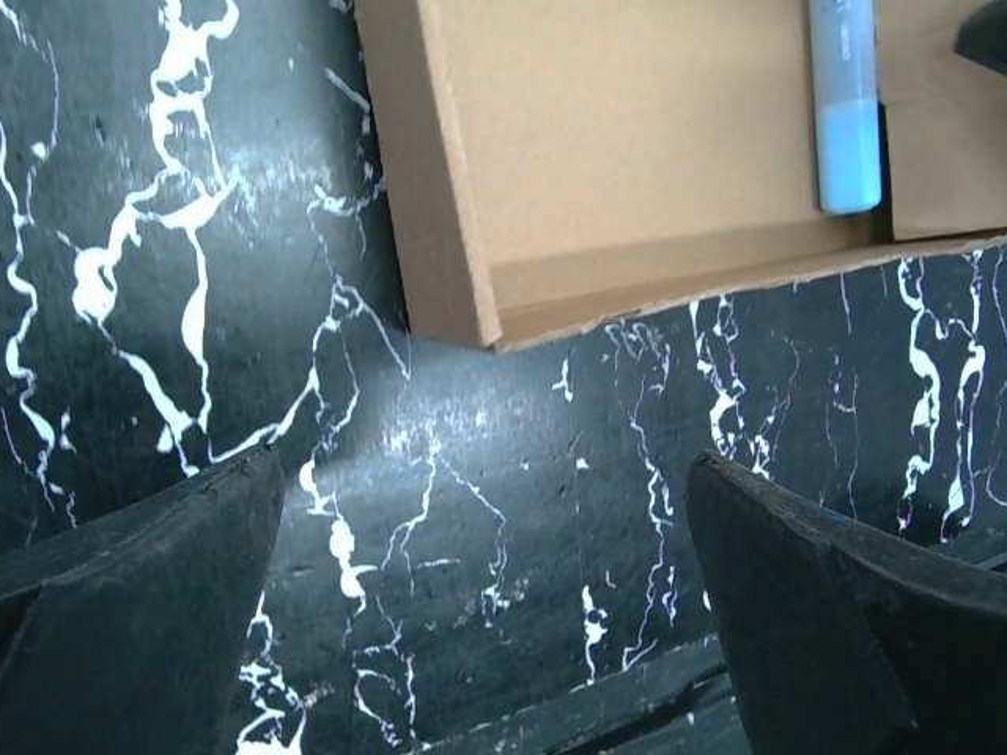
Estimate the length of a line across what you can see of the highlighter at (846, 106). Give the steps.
Physical size ≈ 2.5 cm
Edge pixels: (815, 108), (877, 105)
Apparent size = √((877 - 815)² + (108 - 105)²) = 62 px
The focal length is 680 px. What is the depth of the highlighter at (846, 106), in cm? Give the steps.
Depth = focal length × physical size / apparent size = 680 × 2.5 / 62 = 27.4 cm
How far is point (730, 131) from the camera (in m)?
0.280
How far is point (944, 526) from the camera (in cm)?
38.1
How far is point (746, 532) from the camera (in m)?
0.116
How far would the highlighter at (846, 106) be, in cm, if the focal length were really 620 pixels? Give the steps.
Depth = focal length × physical size / apparent size = 620 × 2.5 / 62 = 25.0 cm
